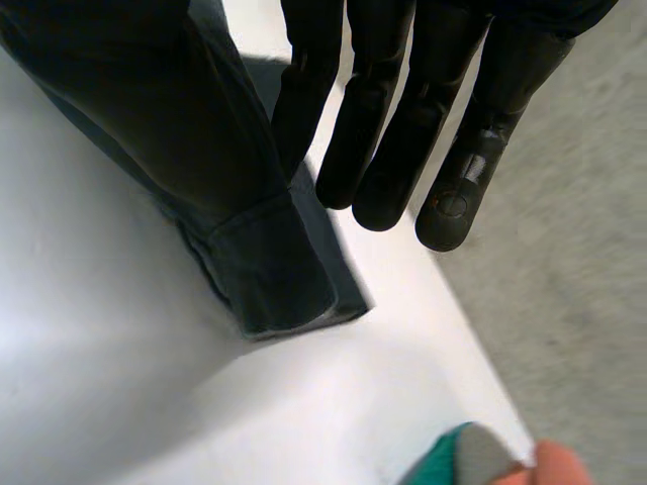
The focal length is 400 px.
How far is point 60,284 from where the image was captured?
260 millimetres

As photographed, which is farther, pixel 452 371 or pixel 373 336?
pixel 452 371

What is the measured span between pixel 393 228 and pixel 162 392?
48.1 centimetres

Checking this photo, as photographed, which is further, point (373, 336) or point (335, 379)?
point (373, 336)

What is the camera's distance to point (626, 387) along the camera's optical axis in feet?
1.866

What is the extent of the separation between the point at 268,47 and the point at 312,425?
610 mm

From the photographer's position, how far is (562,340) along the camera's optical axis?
0.616 meters

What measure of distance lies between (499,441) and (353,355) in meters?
0.174

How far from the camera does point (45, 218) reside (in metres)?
0.275

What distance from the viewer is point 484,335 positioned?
2.259 ft

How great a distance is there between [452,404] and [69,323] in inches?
18.01

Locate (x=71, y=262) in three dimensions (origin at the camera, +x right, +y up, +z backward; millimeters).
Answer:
(-171, -16, -272)

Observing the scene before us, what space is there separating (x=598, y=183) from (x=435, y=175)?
0.253m

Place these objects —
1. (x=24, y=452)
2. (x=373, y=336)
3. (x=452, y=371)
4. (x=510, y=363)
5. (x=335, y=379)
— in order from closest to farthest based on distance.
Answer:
(x=24, y=452) < (x=335, y=379) < (x=373, y=336) < (x=452, y=371) < (x=510, y=363)

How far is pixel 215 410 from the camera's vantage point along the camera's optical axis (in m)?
0.290

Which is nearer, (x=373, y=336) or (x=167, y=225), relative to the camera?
(x=167, y=225)

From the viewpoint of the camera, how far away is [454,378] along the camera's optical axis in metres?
0.561

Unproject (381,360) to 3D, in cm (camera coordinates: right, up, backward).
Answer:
(7.1, -14.0, -46.1)

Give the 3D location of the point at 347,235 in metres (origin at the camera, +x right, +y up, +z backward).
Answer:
(0.037, 0.005, -0.547)

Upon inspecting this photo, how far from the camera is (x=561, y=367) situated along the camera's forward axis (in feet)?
2.029

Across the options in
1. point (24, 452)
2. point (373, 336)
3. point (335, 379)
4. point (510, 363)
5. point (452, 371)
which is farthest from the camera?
point (510, 363)

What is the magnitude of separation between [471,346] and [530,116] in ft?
1.264

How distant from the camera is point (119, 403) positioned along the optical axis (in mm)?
249
